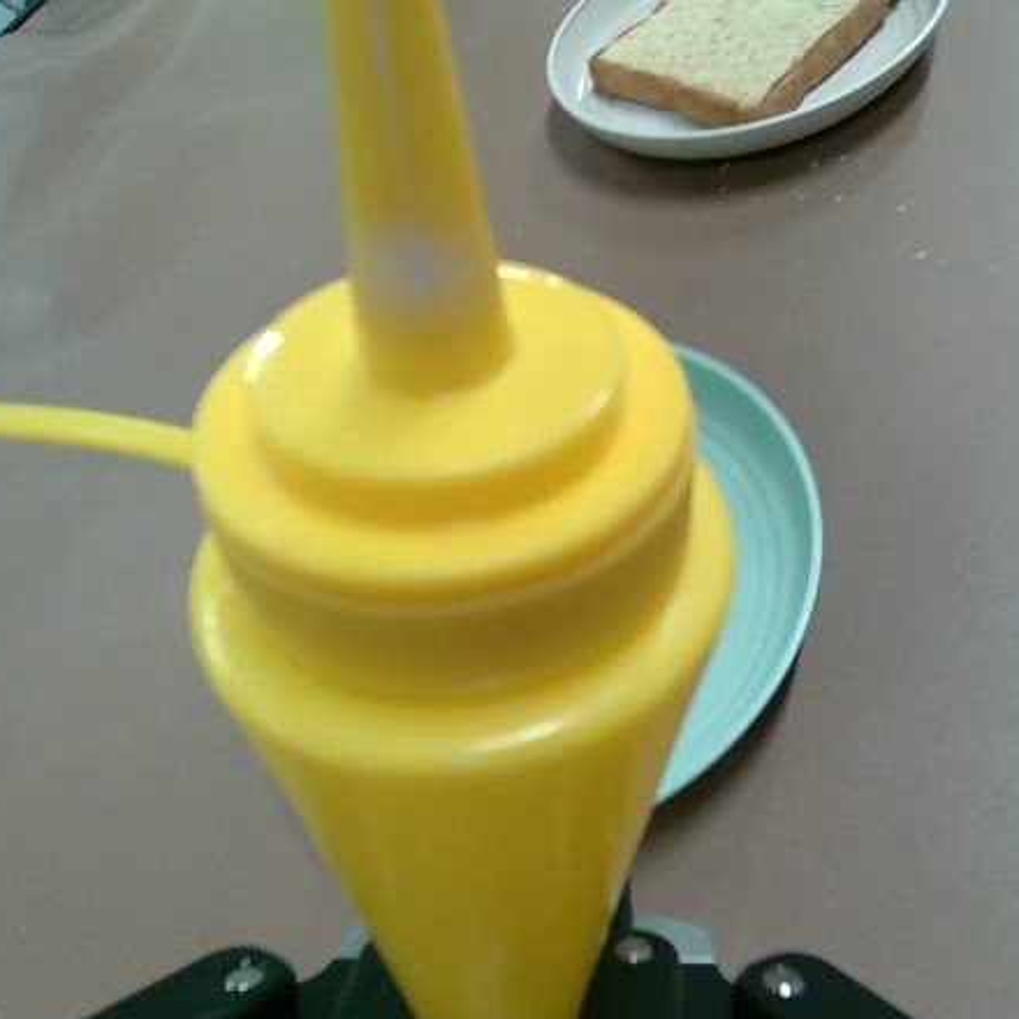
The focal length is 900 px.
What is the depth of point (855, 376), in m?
0.338
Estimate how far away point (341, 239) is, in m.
0.473
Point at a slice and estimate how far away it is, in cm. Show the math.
Position in the image: (721, 63)
Endpoints: (591, 63), (841, 63)
Size in the image = 841 - 591 = 250 px
Physical size ≈ 12.6 cm
Distance = focal length * physical size / size in the image = 900 * 12.6 / 250 = 45.4 cm
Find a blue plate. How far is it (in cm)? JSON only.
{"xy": [751, 450], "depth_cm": 31.1}
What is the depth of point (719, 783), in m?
0.269
